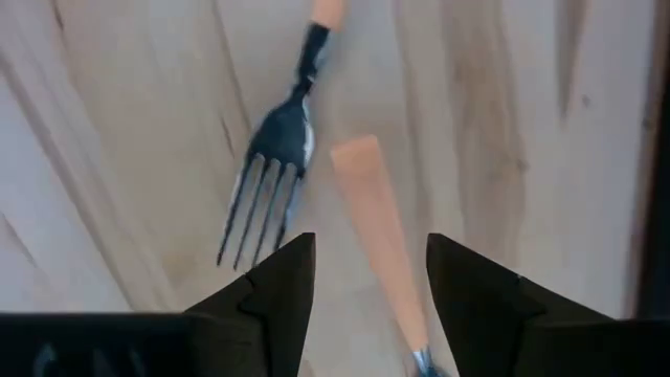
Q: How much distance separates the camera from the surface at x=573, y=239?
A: 16.7 cm from the camera.
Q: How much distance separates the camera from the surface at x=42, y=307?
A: 13.8 cm from the camera.
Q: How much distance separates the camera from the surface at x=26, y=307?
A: 13.7 cm from the camera.
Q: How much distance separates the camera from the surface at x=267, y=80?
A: 12.3 cm from the camera.
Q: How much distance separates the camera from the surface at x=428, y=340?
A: 17.3 cm from the camera.
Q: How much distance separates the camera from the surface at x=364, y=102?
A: 13.0 cm from the camera.
